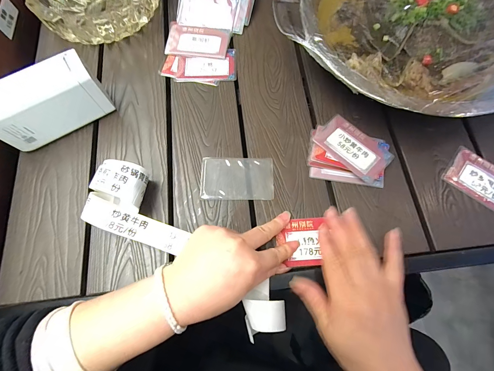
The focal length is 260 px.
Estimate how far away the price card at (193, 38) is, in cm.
39.7
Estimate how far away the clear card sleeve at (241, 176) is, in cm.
33.3
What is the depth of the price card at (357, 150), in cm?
33.4
